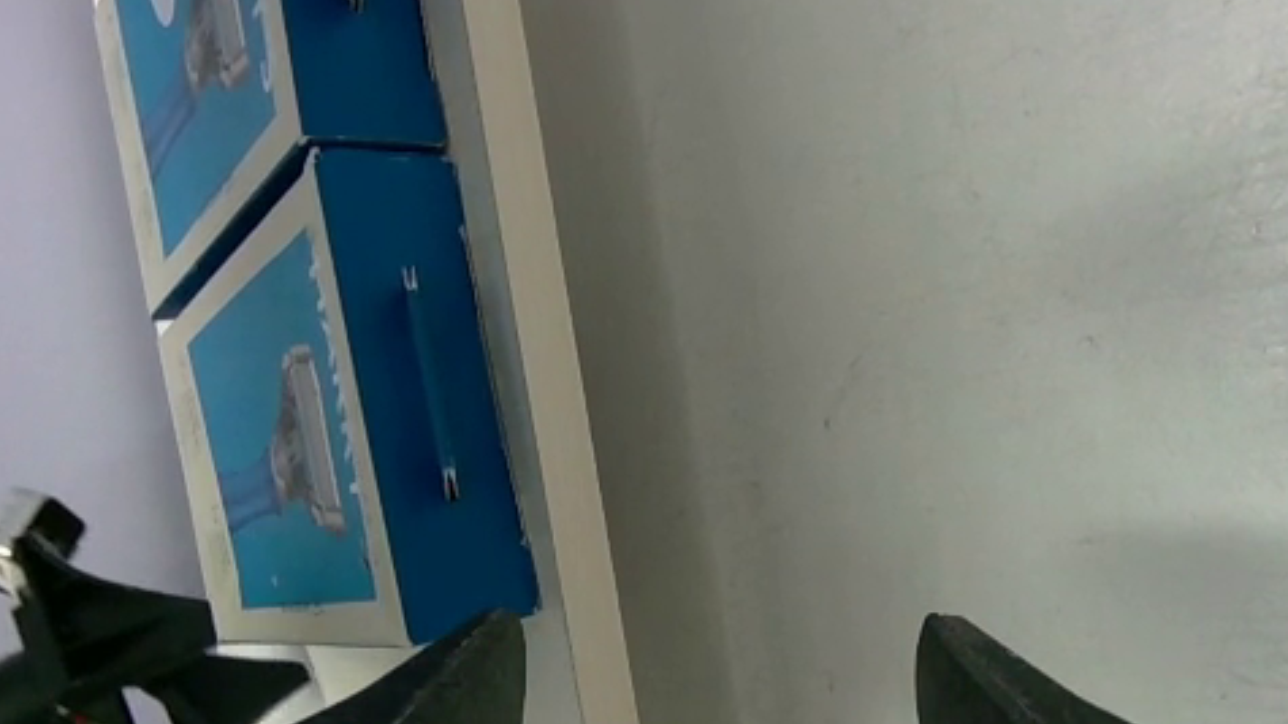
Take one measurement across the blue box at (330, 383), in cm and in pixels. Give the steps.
Physical size: about 10.6 cm
Opposite edges: (292, 188), (382, 643)
Apparent size = sqrt((382 - 292)^2 + (643 - 188)^2) = 464 px
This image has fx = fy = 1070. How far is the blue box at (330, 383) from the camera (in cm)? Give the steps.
Depth = focal length * physical size / apparent size = 1070 * 10.6 / 464 = 24.4 cm
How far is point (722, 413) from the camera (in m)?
0.28
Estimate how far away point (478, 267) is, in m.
0.25
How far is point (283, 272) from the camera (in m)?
0.26
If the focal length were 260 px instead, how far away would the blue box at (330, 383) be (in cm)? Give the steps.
Depth = focal length * physical size / apparent size = 260 * 10.6 / 464 = 5.9 cm
